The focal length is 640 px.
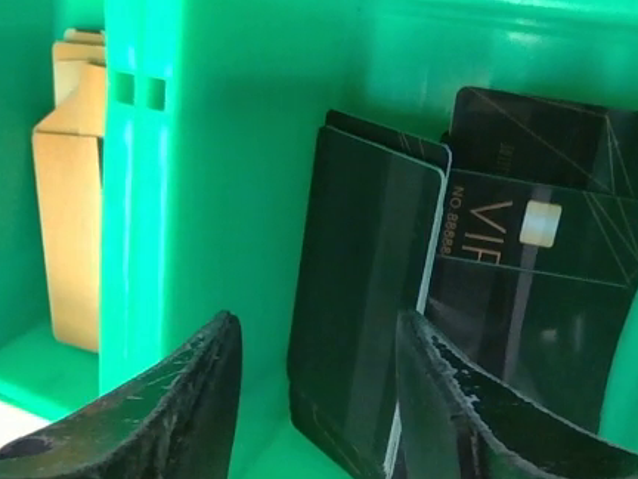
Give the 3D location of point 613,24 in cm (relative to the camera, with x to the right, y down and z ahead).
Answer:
(4.5, -3.3, 9.5)

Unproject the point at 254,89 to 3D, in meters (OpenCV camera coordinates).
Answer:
(-0.015, -0.036, 0.152)

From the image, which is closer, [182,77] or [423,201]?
[182,77]

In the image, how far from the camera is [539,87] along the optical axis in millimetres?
170

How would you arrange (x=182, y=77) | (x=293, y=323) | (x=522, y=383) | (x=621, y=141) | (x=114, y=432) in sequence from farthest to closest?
(x=293, y=323), (x=522, y=383), (x=621, y=141), (x=182, y=77), (x=114, y=432)

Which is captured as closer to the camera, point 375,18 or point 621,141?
point 621,141

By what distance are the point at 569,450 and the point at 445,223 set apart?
0.098 m

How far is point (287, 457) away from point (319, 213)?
0.085 meters

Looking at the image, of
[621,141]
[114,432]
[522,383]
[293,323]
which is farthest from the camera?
[293,323]

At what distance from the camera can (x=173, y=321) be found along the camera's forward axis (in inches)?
5.80

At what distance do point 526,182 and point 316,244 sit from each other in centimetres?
6.5

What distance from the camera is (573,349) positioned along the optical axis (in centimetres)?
16.3

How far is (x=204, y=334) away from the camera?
0.409 feet

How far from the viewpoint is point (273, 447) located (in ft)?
0.715

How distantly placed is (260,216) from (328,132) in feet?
0.110

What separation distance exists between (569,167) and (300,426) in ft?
0.414

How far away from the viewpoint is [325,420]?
207 mm

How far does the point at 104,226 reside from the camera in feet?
0.479

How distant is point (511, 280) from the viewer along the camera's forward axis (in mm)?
165

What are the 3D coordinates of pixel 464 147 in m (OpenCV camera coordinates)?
(0.037, -0.023, 0.161)

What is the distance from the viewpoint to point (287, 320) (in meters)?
0.201

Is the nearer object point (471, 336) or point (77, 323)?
point (471, 336)

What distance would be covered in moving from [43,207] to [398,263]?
5.81 inches
